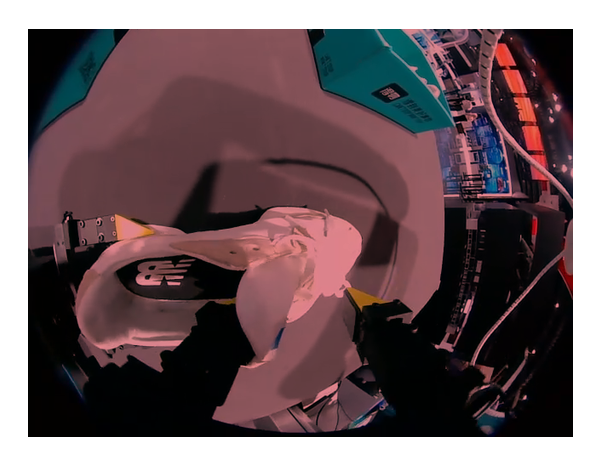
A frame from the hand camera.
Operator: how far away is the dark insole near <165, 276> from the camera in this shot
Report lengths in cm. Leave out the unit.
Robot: 11.5
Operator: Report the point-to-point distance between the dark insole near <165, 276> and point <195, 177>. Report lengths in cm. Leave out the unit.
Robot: 10.5
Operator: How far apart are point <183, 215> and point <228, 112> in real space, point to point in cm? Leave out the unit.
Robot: 13.1
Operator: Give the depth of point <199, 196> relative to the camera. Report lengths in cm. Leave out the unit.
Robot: 16.7
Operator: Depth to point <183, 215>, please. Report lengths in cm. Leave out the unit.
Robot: 15.9
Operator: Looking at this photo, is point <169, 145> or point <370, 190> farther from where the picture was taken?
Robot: point <370, 190>
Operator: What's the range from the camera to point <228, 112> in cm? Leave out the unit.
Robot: 17.2
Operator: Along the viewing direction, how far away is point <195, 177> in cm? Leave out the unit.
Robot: 16.3
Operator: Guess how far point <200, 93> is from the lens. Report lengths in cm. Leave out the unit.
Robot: 14.9
